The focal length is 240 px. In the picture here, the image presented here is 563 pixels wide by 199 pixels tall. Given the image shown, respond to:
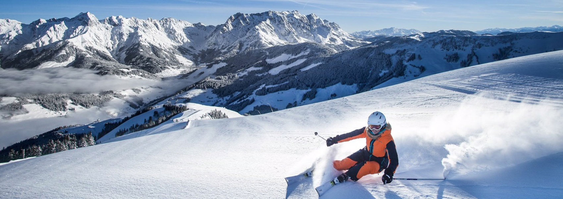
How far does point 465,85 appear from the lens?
1634 cm

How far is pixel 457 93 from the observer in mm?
14250

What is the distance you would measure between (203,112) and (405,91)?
46.9 meters

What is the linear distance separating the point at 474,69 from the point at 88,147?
29943 mm

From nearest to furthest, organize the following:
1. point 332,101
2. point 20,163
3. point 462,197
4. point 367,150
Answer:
point 462,197 → point 367,150 → point 20,163 → point 332,101

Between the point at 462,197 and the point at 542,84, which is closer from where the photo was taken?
the point at 462,197

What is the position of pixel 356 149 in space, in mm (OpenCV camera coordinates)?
(2285, 1535, 7223)

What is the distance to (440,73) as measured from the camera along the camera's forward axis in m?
27.2

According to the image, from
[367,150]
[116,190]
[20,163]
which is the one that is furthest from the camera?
[20,163]

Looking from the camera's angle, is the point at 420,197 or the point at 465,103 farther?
the point at 465,103

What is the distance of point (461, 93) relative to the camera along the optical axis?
14.1 metres

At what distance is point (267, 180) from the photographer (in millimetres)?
5453

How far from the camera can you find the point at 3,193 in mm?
4984

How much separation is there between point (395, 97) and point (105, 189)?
16.2m

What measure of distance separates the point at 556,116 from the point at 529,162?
4.29m

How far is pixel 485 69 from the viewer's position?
20656 mm

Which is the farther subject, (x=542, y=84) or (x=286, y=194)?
(x=542, y=84)

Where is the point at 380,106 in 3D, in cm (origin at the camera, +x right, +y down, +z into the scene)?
(565, 43, 1350)

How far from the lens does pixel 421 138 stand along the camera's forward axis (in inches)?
282

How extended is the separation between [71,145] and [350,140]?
71714 millimetres

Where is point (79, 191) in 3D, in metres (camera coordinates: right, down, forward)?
(-4.34, 1.96, 5.06)

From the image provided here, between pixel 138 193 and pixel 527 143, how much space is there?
914cm

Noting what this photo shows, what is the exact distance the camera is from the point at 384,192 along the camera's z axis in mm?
4684
